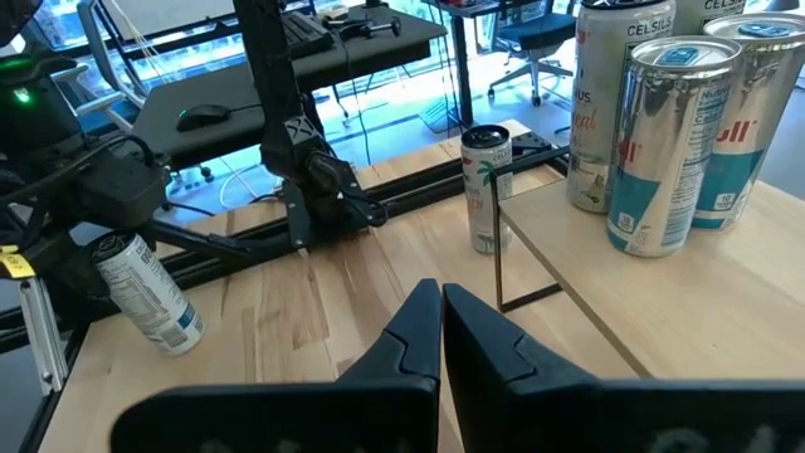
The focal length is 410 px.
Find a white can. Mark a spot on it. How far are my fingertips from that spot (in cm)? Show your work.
Where the fingertips would meet: pixel (450, 295), depth ≈ 10.9 cm
White can: pixel (146, 295), depth ≈ 42.9 cm
Forward = object depth - fingertip depth = 42.9 - 10.9 = 32.0 cm
Right of the fingertips ≈ -29.1 cm
Down from the fingertips ≈ 5.5 cm
Straight-line distance = √(forward² + right² + down²) = √(32.0² + (-29.1)² + 5.5²) = 43.6 cm
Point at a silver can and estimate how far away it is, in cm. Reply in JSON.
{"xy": [683, 64], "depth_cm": 21.8}
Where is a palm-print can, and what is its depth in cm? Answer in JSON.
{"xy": [484, 140], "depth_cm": 45.4}
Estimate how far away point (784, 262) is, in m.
0.264
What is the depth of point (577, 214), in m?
0.338
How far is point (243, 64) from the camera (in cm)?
130.5
